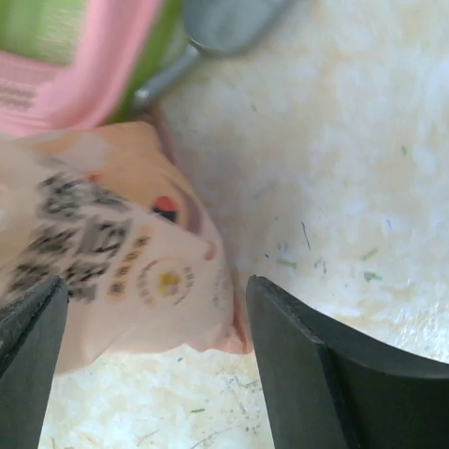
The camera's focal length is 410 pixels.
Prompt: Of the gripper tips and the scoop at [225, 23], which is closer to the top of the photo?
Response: the scoop at [225, 23]

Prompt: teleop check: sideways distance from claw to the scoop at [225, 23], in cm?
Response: 5.8 to the right

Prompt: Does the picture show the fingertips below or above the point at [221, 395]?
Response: above

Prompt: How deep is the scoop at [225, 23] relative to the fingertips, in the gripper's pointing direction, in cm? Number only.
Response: 31.1

